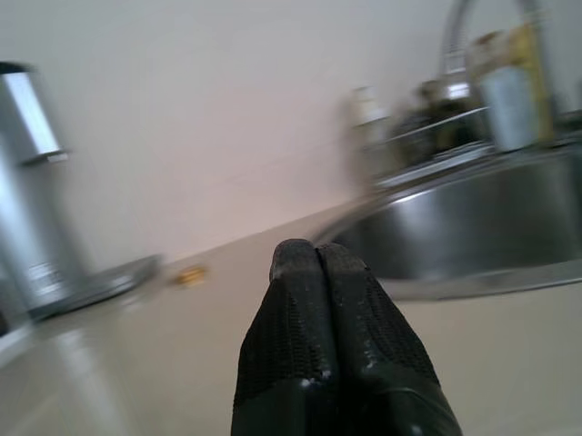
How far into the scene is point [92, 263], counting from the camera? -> About 699 millimeters.
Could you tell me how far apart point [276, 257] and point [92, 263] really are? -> About 721 millimeters.
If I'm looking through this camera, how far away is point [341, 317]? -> About 65 millimeters.
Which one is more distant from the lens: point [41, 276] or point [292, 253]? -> Point [41, 276].
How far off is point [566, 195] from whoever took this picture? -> About 479 millimeters.
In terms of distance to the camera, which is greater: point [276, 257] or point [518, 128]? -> Point [518, 128].
